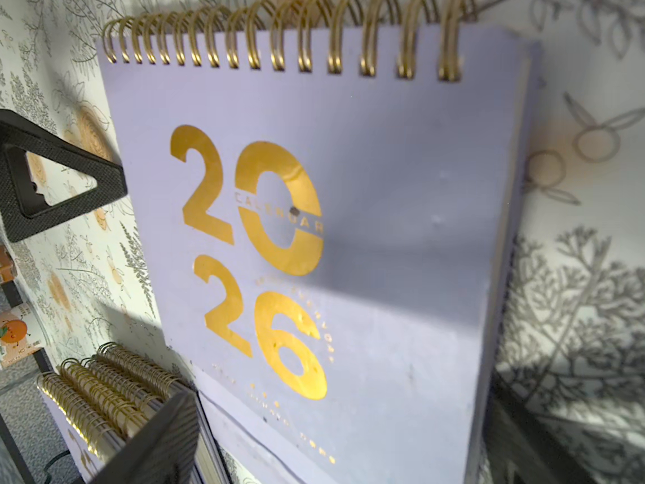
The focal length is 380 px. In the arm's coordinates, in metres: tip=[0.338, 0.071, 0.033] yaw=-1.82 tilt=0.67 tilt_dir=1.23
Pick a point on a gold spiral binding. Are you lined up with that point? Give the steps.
Gold spiral binding: at (126, 417)
Going straight down, the gripper lands at: (364, 382)
Offset right in the picture ≈ -0.152 m
Offset up in the picture ≈ -0.114 m
Picture right, in the arm's axes = (cos(yaw), sin(yaw)) = (cos(-1.82), sin(-1.82)) = (-0.247, -0.969)
Picture up, in the arm's axes = (-sin(yaw), cos(yaw)) = (0.969, -0.247)
Move = offset right × picture right + offset up × picture up = -0.152 × (-0.247, -0.969) + (-0.114) × (0.969, -0.247) = (-0.073, 0.175) m
Target = tip + move = (0.338, 0.071) + (-0.073, 0.175) = (0.265, 0.246) m
Length of the move = √((-0.073)² + 0.175²) = 0.190 m
Lined up (within 0.02 m)? 0.190 ≥ 0.02, so no
